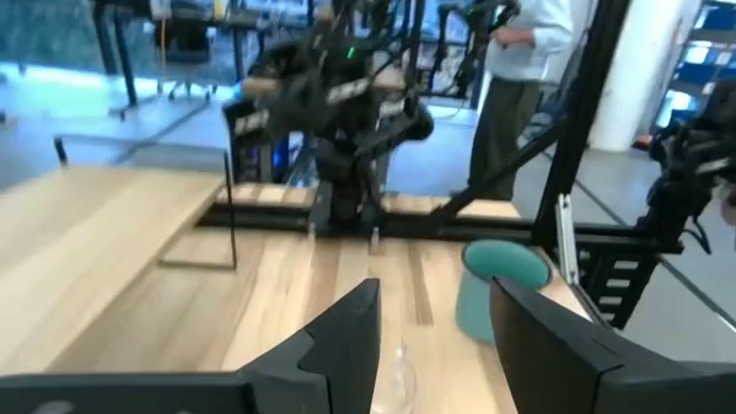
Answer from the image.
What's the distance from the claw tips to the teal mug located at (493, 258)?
around 43.7 cm
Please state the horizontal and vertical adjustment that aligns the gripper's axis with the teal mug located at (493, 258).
11.6 cm to the right, 16.7 cm down
